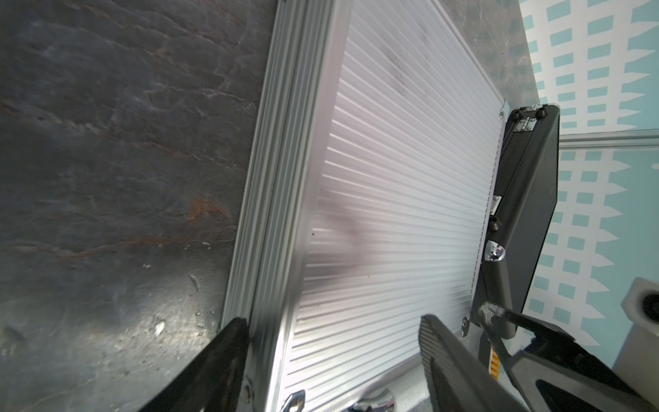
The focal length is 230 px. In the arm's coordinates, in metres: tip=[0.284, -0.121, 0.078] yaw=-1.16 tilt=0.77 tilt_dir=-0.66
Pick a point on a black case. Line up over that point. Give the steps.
Black case: pixel (527, 175)
Where the gripper would land: (298, 302)
Error right in the image ≈ 0.326 m
Error up in the image ≈ 0.052 m
Image right, in the arm's axes = (cos(yaw), sin(yaw)) = (cos(-1.16), sin(-1.16)) = (0.399, -0.917)
Image up, in the arm's axes = (-sin(yaw), cos(yaw)) = (0.917, 0.399)
Move = error right * image right + error up * image up = 0.326 * (0.399, -0.917) + 0.052 * (0.917, 0.399) = (0.178, -0.278) m
Goal = tip + move = (0.284, -0.121) + (0.178, -0.278) = (0.462, -0.399) m
Distance to move = sqrt(0.178^2 + (-0.278)^2) = 0.330 m
Lined up already (within 0.02 m)? 0.330 >= 0.02, so no
